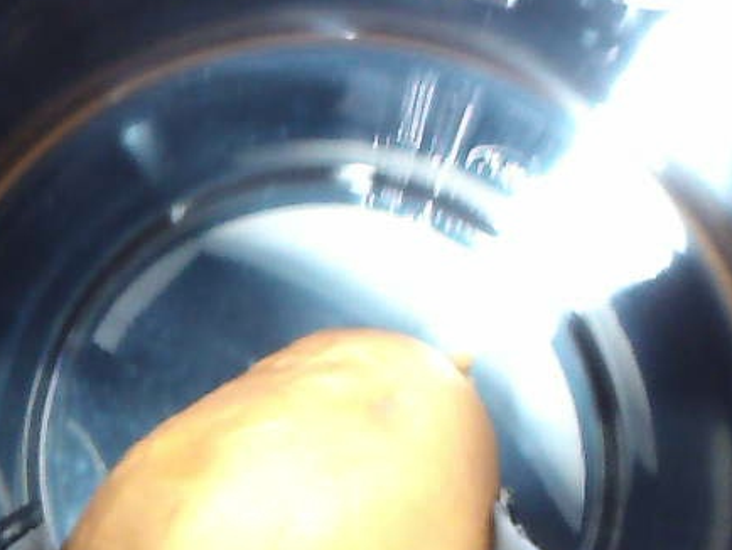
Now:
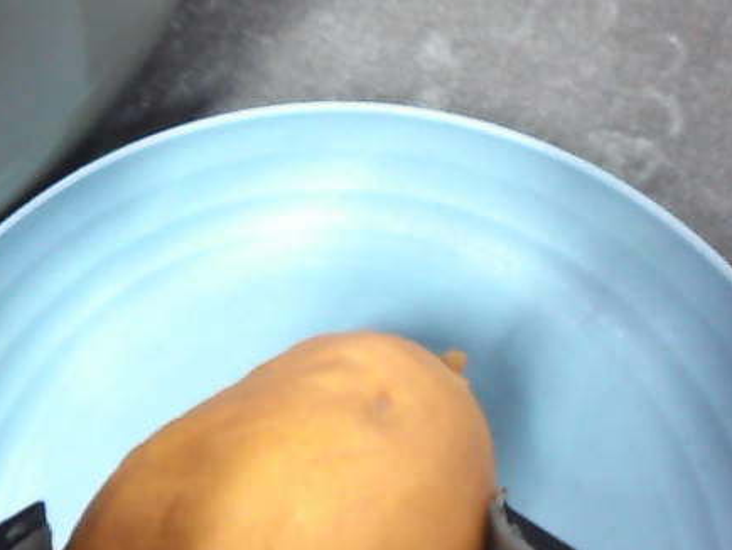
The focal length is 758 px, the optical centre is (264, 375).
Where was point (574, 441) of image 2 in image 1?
out of view
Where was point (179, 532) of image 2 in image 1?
moved
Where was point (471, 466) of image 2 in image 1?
moved
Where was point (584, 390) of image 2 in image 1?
out of view
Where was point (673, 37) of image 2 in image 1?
out of view
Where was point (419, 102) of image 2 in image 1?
out of view
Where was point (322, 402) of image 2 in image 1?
moved
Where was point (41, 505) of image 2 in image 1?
on the gripper
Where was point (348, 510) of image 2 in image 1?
moved
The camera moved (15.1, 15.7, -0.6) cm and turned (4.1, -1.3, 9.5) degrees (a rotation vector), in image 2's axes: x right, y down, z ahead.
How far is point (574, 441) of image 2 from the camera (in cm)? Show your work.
Same point in image 1: out of view, so can't triangulate
Depth by eye ≈ 16.1 cm
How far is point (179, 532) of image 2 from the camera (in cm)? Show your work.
Same point in image 1: it moved, so can't triangulate
Depth by eye ≈ 10.3 cm
